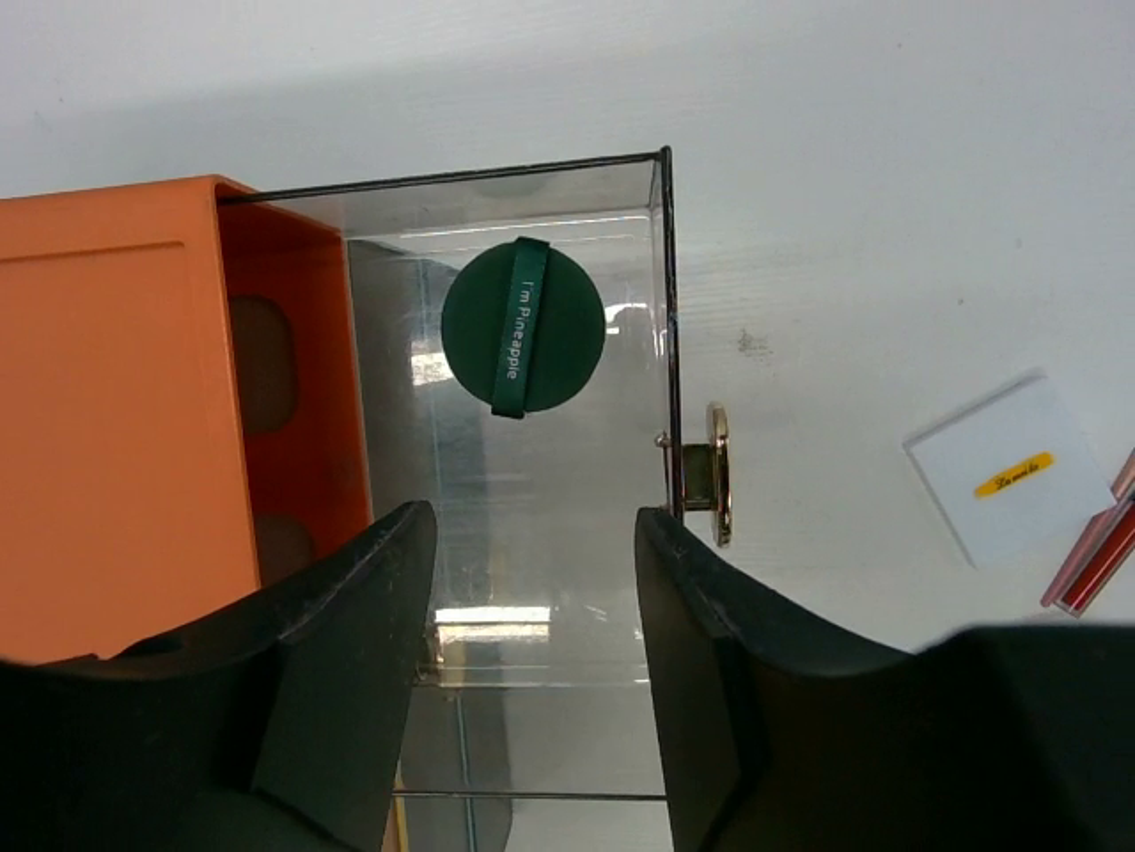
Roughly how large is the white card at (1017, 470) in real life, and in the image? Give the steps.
Physical size ~ 7.7 cm
Edge pixels: (942, 510), (1082, 436)
Size in the image = sqrt((1082 - 942)**2 + (510 - 436)**2) = 158 px
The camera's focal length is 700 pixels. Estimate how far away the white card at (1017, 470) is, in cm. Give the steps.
Depth = focal length * physical size / size in the image = 700 * 7.7 / 158 = 34.1 cm
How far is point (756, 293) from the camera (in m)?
0.369
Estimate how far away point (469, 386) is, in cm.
22.0
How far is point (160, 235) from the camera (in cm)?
16.4
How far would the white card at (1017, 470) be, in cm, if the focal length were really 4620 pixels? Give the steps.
Depth = focal length * physical size / size in the image = 4620 * 7.7 / 158 = 225.2 cm
